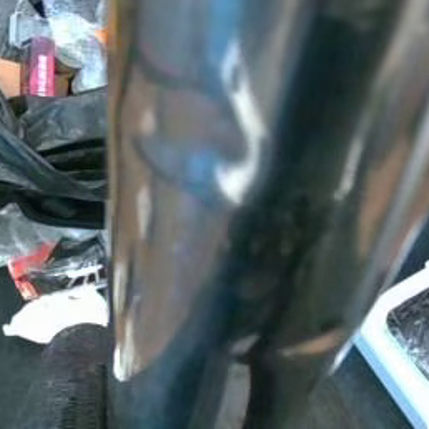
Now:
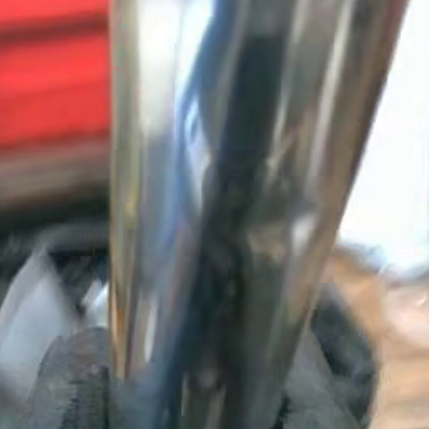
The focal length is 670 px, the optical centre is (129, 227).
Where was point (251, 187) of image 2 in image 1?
on the gripper
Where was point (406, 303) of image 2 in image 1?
hidden
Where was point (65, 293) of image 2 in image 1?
out of view
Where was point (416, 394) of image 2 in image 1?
hidden
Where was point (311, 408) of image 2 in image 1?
on the gripper
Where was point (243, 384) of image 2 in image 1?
on the gripper
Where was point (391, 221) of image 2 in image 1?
out of view
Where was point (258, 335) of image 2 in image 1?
on the gripper
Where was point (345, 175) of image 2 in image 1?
on the gripper
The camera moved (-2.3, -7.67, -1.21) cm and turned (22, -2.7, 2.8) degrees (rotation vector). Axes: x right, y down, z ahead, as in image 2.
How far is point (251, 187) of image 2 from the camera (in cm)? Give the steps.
In image 1: it moves with the camera, so can't triangulate
Estimated depth ≈ 5.1 cm
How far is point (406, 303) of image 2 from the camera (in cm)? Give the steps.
In image 1: hidden, so can't triangulate
Estimated depth ≈ 106.8 cm
